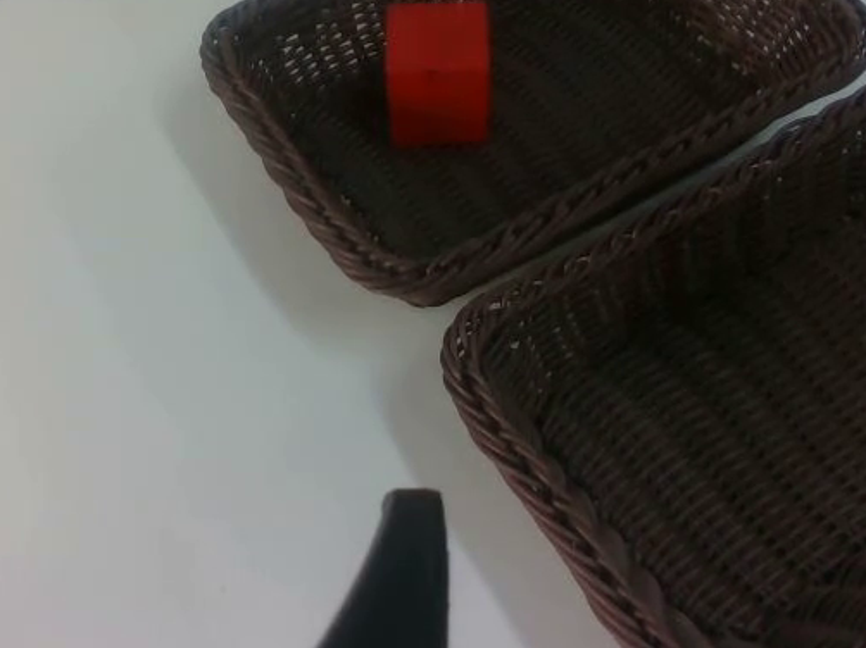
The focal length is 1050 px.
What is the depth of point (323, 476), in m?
0.460
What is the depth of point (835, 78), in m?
0.489
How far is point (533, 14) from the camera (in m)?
0.585
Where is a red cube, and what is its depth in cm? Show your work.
Position in the image: (439, 71)
Opposite edges: (435, 2), (441, 143)
Size in pixels = √((441 - 435)² + (143 - 2)²) = 141 px
Real size ≈ 6.8 cm
Distance from the camera = focal length · real size / size in pixels = 1050 · 6.8 / 141 = 50.6 cm
